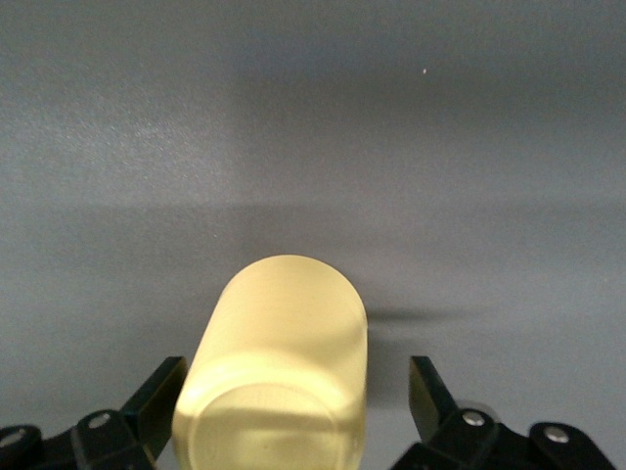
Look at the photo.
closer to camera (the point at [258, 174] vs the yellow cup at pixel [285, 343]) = the yellow cup at pixel [285, 343]
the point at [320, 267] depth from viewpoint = 17.6 centimetres
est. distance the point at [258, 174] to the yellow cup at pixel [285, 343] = 9.4 centimetres
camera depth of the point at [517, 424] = 20.2 centimetres
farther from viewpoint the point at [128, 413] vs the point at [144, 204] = the point at [144, 204]
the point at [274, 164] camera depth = 17.9 centimetres
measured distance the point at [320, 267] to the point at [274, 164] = 5.4 centimetres
